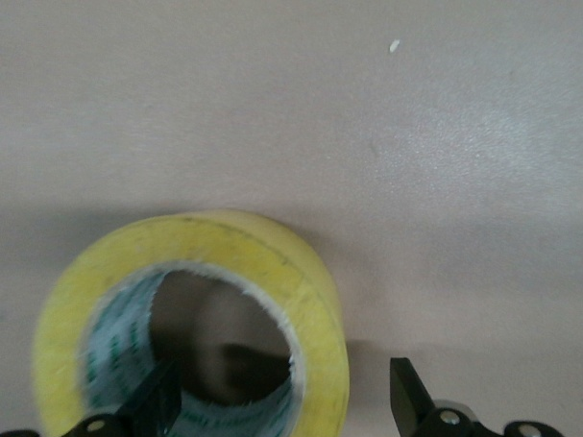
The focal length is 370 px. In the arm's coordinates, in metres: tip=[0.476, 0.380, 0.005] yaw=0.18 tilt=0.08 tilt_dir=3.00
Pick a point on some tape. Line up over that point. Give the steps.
Tape: at (288, 279)
Where the gripper would land: (285, 364)
Offset right in the image ≈ 0.008 m
Offset up in the image ≈ 0.050 m
Image right, in the arm's axes = (cos(yaw), sin(yaw)) = (cos(0.18), sin(0.18)) = (0.984, 0.179)
Image up, in the arm's axes = (-sin(yaw), cos(yaw)) = (-0.179, 0.984)
Move = offset right × image right + offset up × image up = 0.008 × (0.984, 0.179) + 0.050 × (-0.179, 0.984) = (-0.001, 0.051) m
Target = tip + move = (0.476, 0.380) + (-0.001, 0.051) = (0.475, 0.431) m
Length of the move = √((-0.001)² + 0.051²) = 0.051 m
Already lined up (within 0.02 m)? 0.051 ≥ 0.02, so no
